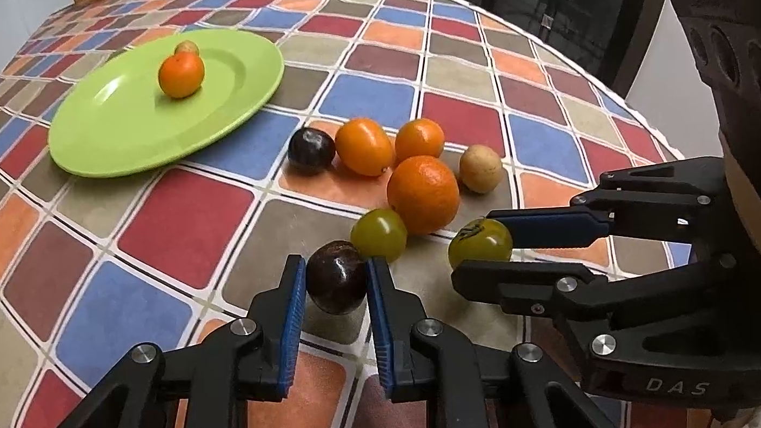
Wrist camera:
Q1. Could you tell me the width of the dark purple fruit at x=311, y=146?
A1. 1.1 inches

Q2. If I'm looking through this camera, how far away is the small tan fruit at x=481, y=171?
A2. 7.1 inches

